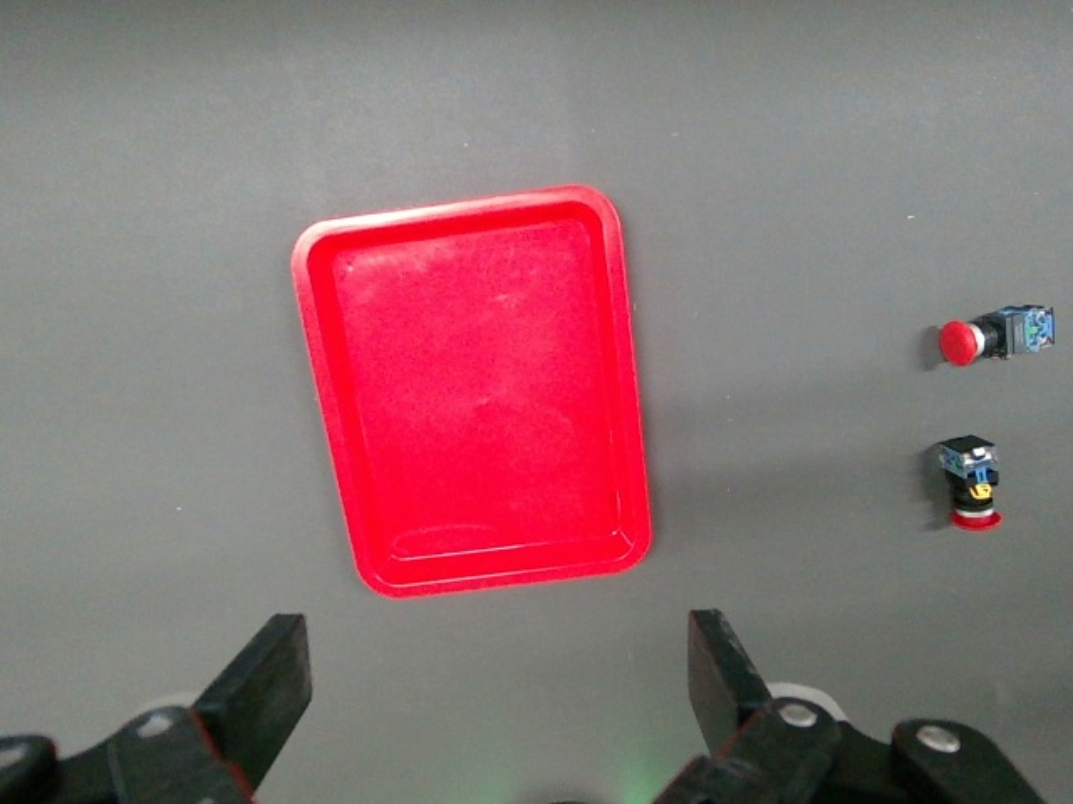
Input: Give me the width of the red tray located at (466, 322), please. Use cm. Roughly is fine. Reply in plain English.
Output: The red tray located at (466, 322) has a width of 27 centimetres.
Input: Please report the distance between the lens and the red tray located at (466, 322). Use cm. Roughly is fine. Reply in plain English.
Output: The red tray located at (466, 322) sits 56 centimetres from the camera.
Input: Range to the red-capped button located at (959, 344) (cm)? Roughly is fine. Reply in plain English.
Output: From the lens, the red-capped button located at (959, 344) is about 54 centimetres away.
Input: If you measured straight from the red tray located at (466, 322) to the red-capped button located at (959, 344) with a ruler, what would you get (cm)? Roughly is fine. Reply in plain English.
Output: Measured in 3D, the distance from the red tray located at (466, 322) to the red-capped button located at (959, 344) is 41 centimetres.
